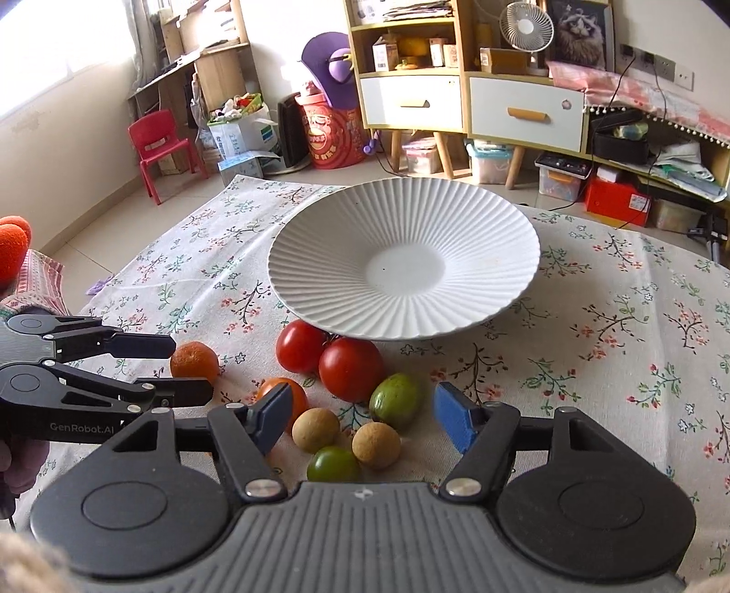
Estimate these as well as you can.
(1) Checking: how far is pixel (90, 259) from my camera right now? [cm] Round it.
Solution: 124 cm
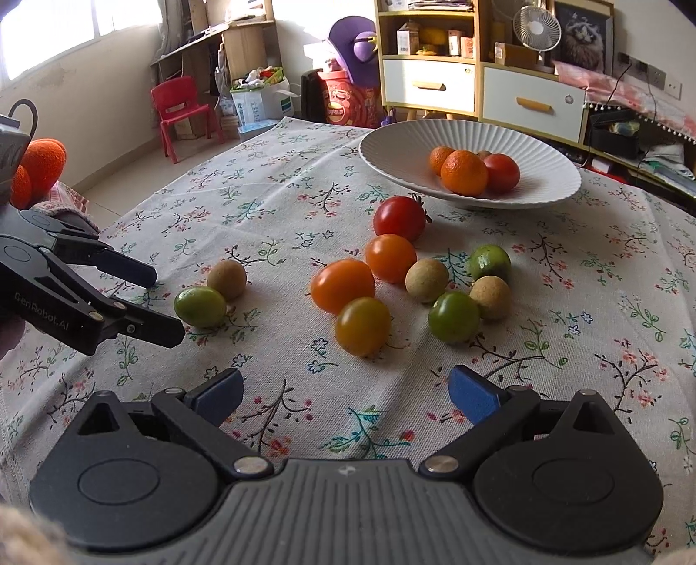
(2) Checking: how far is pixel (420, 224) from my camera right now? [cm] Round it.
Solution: 22 cm
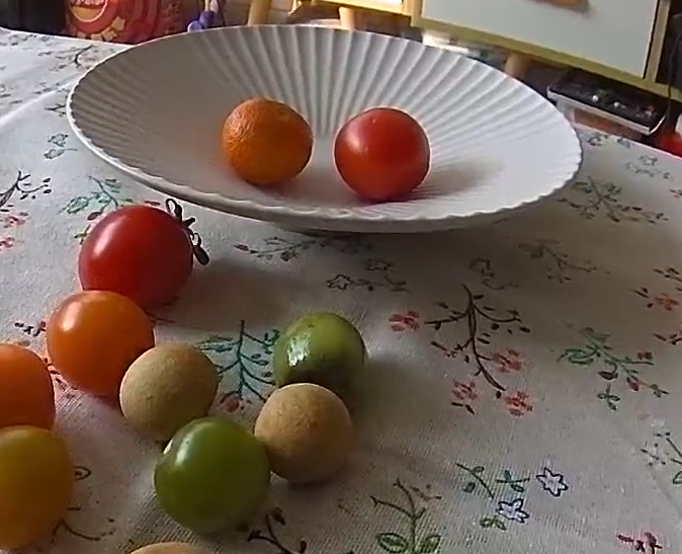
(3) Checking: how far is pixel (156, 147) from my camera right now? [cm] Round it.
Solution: 29 cm
